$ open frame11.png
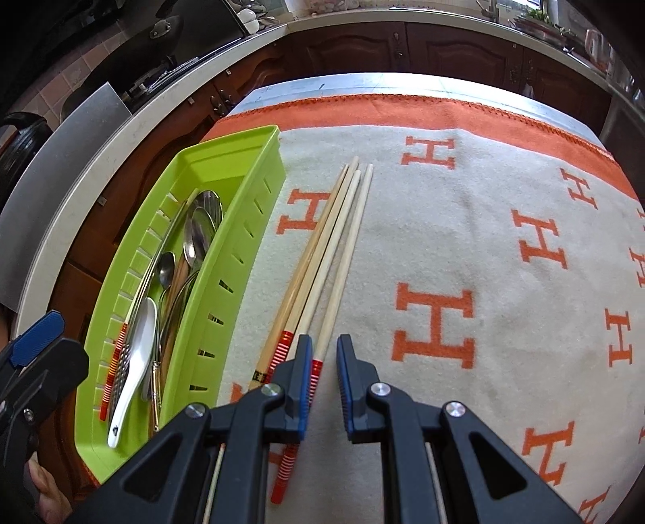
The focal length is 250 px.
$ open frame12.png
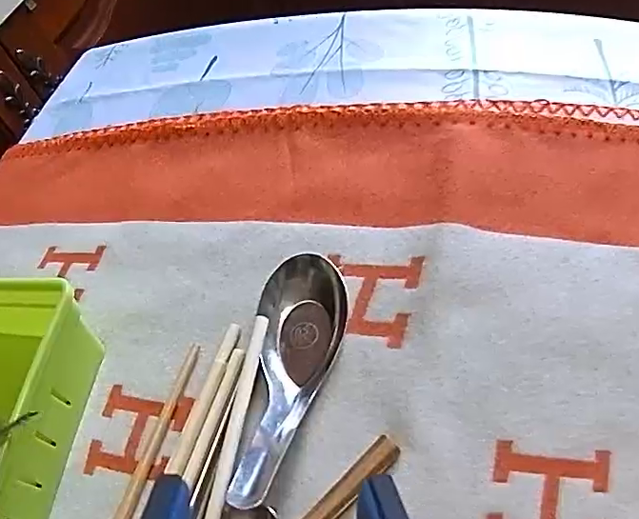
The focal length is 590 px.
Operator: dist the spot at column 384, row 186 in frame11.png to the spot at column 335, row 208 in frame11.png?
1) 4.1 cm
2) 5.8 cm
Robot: 1)
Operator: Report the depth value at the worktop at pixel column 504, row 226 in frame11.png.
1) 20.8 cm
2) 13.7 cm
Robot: 2)
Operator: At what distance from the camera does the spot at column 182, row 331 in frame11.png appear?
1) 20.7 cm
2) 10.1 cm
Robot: 2)
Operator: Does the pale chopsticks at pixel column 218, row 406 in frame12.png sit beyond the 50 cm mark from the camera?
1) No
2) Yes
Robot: 1)
